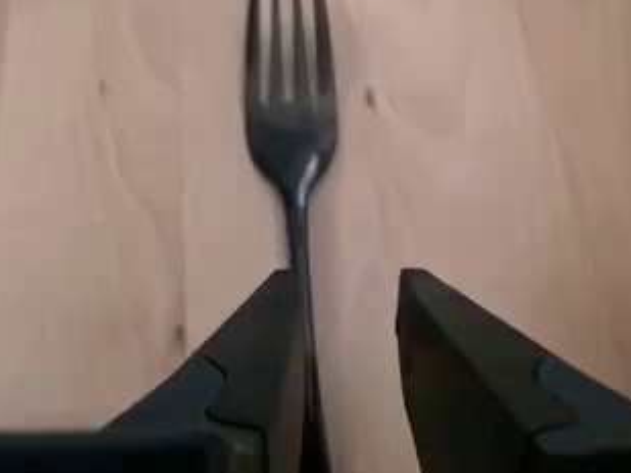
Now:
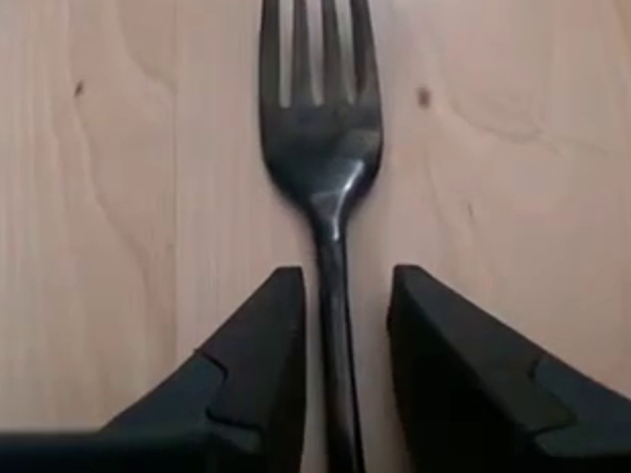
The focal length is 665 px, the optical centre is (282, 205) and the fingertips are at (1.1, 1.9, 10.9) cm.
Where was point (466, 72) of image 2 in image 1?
[402, 72]
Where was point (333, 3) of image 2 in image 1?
[302, 18]
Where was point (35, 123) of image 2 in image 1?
[70, 119]
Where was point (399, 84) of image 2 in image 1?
[351, 84]
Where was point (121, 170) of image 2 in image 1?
[139, 155]
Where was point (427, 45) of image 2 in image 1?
[374, 52]
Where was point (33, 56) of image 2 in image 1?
[65, 60]
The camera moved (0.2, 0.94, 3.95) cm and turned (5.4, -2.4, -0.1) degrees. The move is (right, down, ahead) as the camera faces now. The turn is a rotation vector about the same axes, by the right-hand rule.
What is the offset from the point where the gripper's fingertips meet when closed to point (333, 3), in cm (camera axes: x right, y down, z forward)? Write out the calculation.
Same point in image 1: (302, 18)
Lens distortion: small
Corrected for the turn = (302, 18) rotated by (-5.4, 2.4, 0.1) degrees = (329, 84)
Shift in y = 84 - 3 = 81 px
Pixels from centre = 84 - 205 = -121 px
Depth = (focal length * move down - pixels from centre * move ahead) / shift = (665 * 0.94 - (-121) * 3.95) / 81 = (625.1 - (-477.95)) / 81 = 1103.05 / 81 = 13.6 cm
Right of the camera = (x - centre x) * depth / focal length = (333 - 282) * 13.6 / 665 = 1.0 cm
Down from the camera = (y - centre y) * depth / focal length = (3 - 205) * 13.6 / 665 = -4.1 cm
Offset = (right, down, depth) - fingertips = (1.0, -4.1, 13.6) - (1.1, 1.9, 10.9) = (-0.1, -6.0, 2.7) cm
Between the fingers? no
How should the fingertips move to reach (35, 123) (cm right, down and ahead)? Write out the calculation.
Same point in image 1: (70, 119)
Lens distortion: small
Corrected for the turn = (70, 119) rotated by (-5.4, 2.4, 0.1) degrees = (102, 182)
Shift in x = 102 - 35 = 67 px
Pixels from centre = 102 - 282 = -180 px
Depth = (focal length * move right - pixels from centre * move ahead) / shift = (665 * 0.2 - (-180) * 3.95) / 67 = (133 - (-711)) / 67 = 844 / 67 = 12.6 cm
Right of the camera = (x - centre x) * depth / focal length = (35 - 282) * 12.6 / 665 = -4.7 cm
Down from the camera = (y - centre y) * depth / focal length = (123 - 205) * 12.6 / 665 = -1.6 cm
Offset = (right, down, depth) - fingertips = (-4.7, -1.6, 12.6) - (1.1, 1.9, 10.9) = (-5.8, -3.5, 1.7) cm
Between the fingers? no
